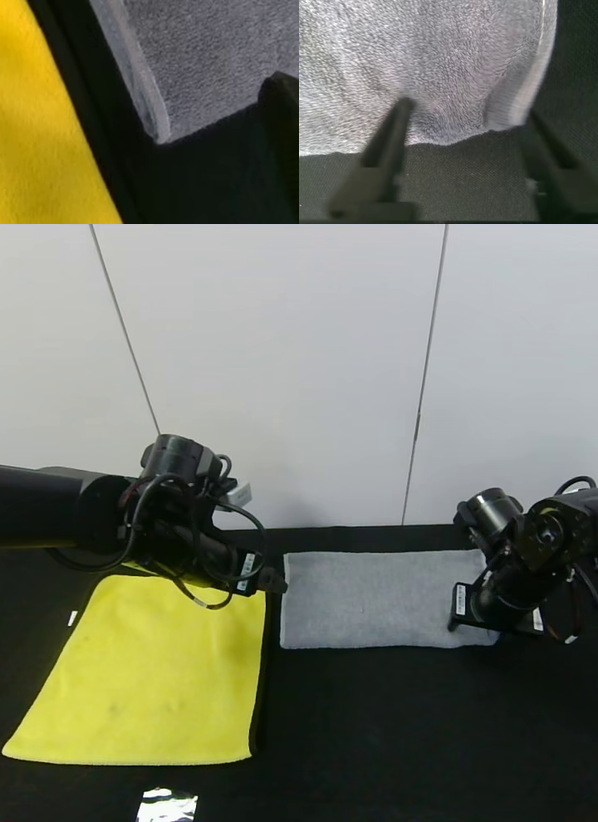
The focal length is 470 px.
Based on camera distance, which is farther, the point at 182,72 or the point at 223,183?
the point at 223,183

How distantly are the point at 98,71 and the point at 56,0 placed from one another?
1.39 inches

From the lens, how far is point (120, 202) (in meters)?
0.22

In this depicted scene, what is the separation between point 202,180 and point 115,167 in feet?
0.14

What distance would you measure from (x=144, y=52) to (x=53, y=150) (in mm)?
57

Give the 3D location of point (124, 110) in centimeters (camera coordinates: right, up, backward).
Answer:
(-1.2, 0.1, -21.5)

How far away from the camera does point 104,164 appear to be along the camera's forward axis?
0.21 meters

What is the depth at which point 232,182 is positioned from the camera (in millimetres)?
239

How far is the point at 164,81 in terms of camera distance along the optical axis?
20.1cm

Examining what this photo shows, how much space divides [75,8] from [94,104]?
1.67 inches

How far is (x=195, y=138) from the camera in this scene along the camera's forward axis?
229 mm

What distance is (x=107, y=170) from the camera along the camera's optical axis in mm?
214

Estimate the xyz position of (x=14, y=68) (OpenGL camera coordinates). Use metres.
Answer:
(-0.056, 0.019, -0.192)

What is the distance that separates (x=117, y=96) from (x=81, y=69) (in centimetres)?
2.1

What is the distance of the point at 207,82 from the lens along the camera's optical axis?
8.20 inches

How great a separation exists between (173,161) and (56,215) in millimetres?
60

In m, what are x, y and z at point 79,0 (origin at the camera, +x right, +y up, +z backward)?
(-0.030, 0.047, -0.201)

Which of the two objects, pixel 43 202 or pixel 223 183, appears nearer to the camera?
pixel 43 202

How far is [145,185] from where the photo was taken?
0.734 feet

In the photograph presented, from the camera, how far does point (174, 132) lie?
207 mm
